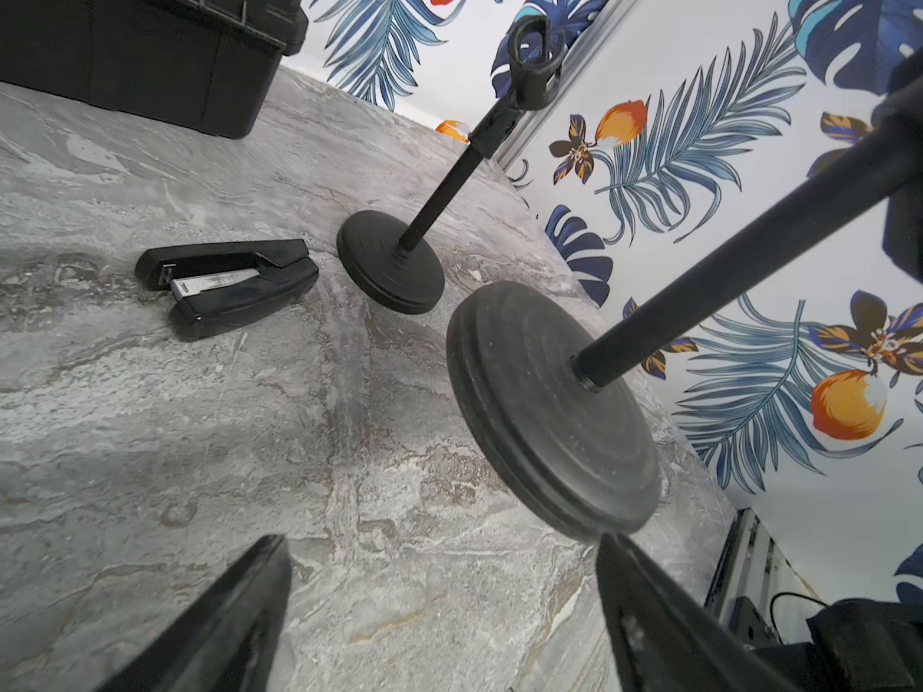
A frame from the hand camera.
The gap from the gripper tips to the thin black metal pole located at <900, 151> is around 0.149 metres.
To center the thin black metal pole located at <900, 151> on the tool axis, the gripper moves 0.116 metres right and 0.081 metres up.
